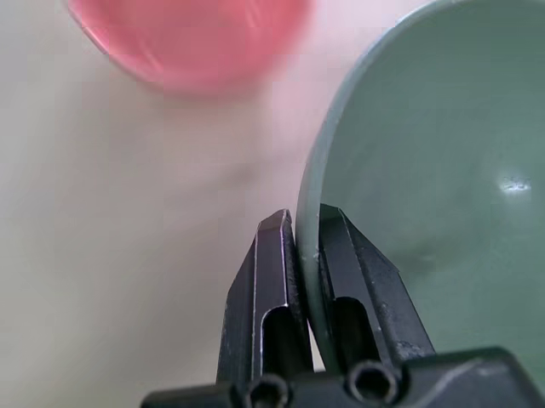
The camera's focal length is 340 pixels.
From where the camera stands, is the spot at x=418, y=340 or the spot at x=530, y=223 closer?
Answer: the spot at x=418, y=340
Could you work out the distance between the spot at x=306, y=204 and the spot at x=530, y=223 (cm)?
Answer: 12.3 centimetres
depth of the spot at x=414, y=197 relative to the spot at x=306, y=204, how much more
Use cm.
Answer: 5.0 centimetres
